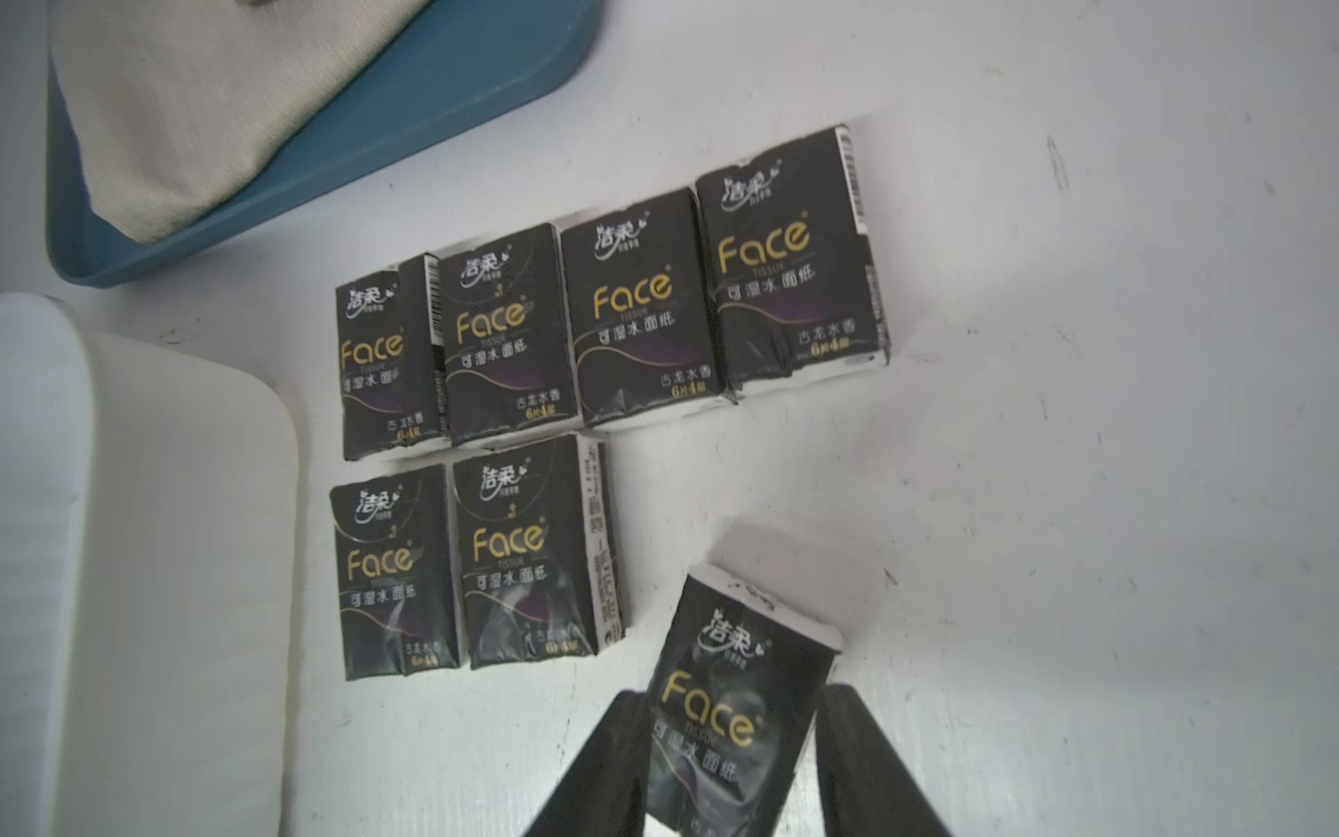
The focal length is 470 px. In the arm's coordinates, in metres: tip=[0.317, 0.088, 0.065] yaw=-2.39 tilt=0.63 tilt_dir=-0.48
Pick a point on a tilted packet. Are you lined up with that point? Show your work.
Tilted packet: at (753, 637)
Spot straight below the gripper: (728, 655)
Offset right in the image: about 0.008 m
Offset up in the image: about 0.005 m
Image right, in the arm's axes = (cos(yaw), sin(yaw)) = (cos(-2.39), sin(-2.39)) = (-0.731, -0.683)
Image up, in the arm's axes = (-sin(yaw), cos(yaw)) = (0.683, -0.731)
Move = offset right * image right + offset up * image up = 0.008 * (-0.731, -0.683) + 0.005 * (0.683, -0.731) = (-0.002, -0.009) m
Goal = tip + move = (0.317, 0.088) + (-0.002, -0.009) = (0.315, 0.079) m
Distance to move = sqrt((-0.002)^2 + (-0.009)^2) = 0.009 m
Lined up (within 0.02 m)? 0.009 < 0.02, so yes
